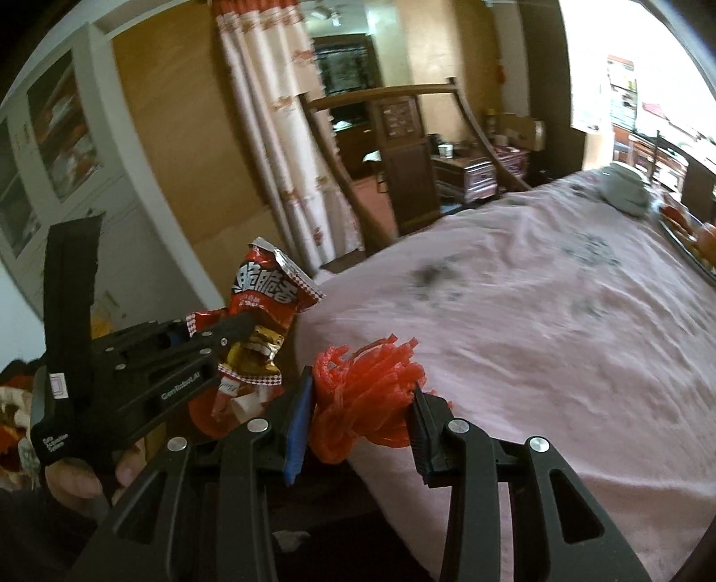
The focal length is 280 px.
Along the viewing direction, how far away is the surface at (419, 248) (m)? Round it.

0.31 m.

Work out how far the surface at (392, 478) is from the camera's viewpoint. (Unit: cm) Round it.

16 cm.

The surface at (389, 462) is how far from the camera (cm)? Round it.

17 cm.

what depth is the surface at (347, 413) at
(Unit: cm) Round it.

10 cm.

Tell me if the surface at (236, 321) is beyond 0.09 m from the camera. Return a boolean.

True

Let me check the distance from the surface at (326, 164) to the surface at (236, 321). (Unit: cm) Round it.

56 cm.

